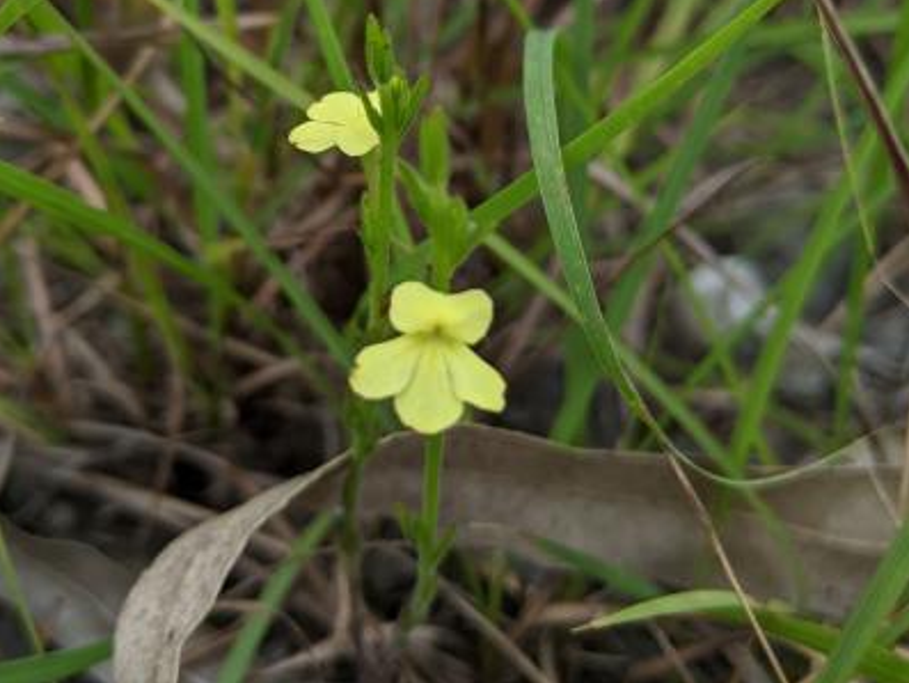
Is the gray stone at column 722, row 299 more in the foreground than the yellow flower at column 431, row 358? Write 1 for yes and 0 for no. 0
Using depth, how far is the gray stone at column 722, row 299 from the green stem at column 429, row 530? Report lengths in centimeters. I'd say 6.7 centimeters.
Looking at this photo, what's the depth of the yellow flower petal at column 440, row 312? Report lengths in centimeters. About 15.3 centimeters.
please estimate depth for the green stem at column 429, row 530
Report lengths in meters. Estimated at 0.173 meters.
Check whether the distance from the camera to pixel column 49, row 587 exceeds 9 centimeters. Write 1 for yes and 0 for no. 1
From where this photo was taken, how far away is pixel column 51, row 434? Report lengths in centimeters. Roughly 21.5 centimeters from the viewpoint.
